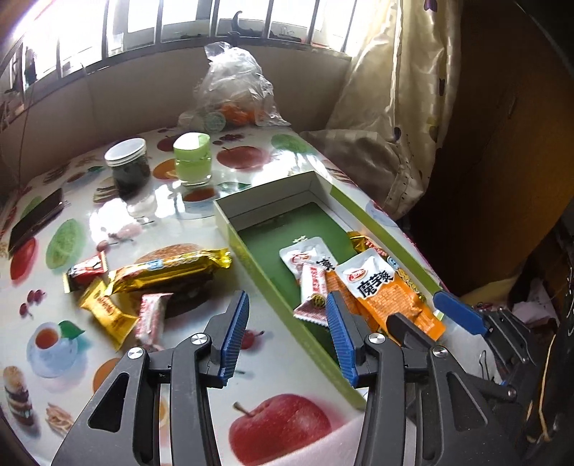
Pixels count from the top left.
Question: Which one is more distant from the lens: pixel (236,262) or pixel (407,162)?
A: pixel (236,262)
B: pixel (407,162)
Answer: B

Question: Which one is more distant from the lens: pixel (203,185) or pixel (100,298)?
A: pixel (100,298)
B: pixel (203,185)
Answer: B

Question: Which one is more distant from the lens: pixel (453,341) or pixel (255,409)?
A: pixel (255,409)
B: pixel (453,341)
Answer: B

Question: Pixel (285,216) — depth?
A: 272 mm
B: 130 mm
Answer: A

Question: What is the true 3D distance from pixel (236,262) to pixel (453,341)?
A: 386 mm
B: 265 mm
C: 125 mm
D: 182 mm
Answer: B

Question: what is distance between pixel (285,216) and pixel (203,185)
A: 129 mm
B: 252 mm
C: 66 mm
Answer: A

Question: What's the length of the vector from pixel (255,409) to pixel (100,298)?
A: 116 mm
B: 172 mm
Answer: B

